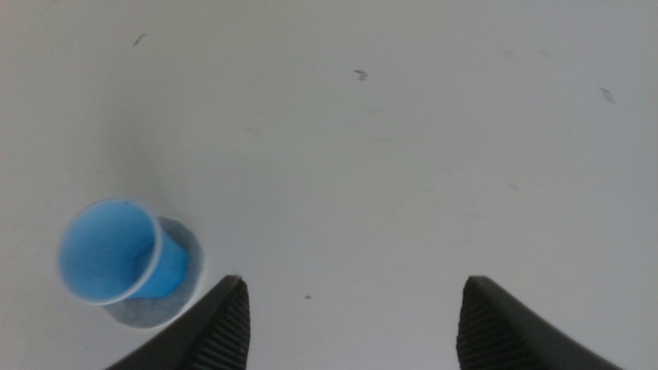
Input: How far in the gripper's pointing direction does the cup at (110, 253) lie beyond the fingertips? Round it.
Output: That'd be 21 cm.
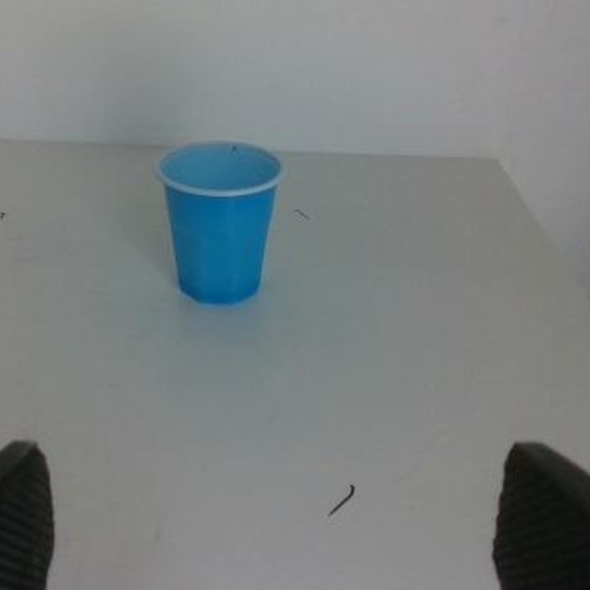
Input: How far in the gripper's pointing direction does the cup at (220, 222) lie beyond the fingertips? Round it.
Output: That'd be 28 cm.
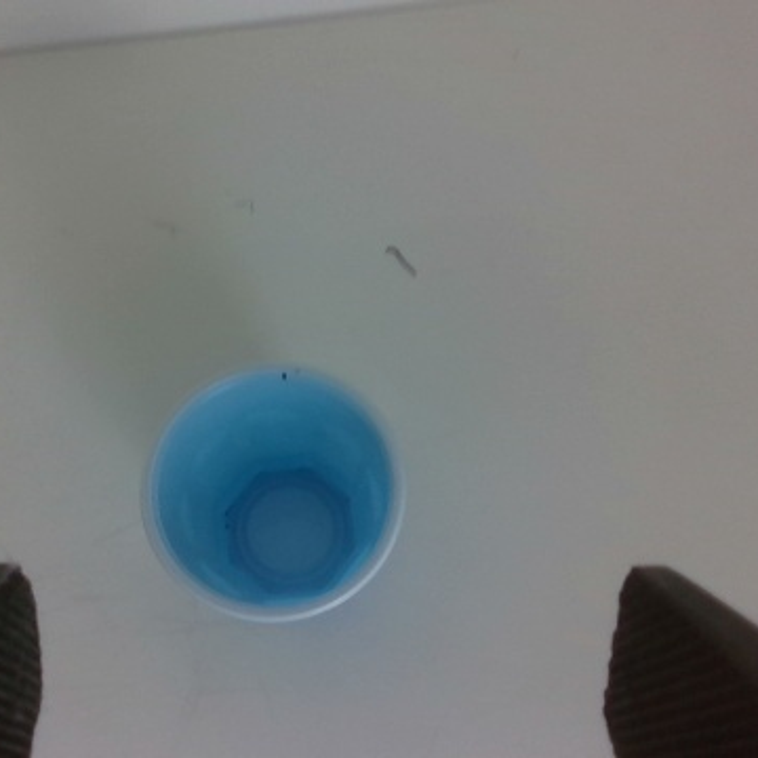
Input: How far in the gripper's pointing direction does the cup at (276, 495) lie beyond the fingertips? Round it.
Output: That'd be 20 cm.
